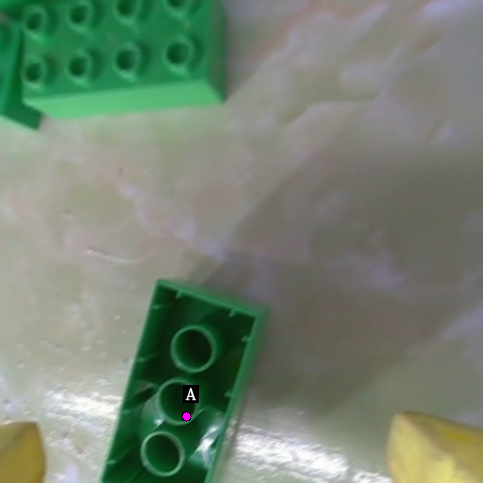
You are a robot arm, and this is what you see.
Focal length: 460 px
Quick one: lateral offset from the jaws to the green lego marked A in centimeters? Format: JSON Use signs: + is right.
{"right_cm": -0.8}
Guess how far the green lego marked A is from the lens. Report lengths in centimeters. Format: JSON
{"answer_cm": 13.4}
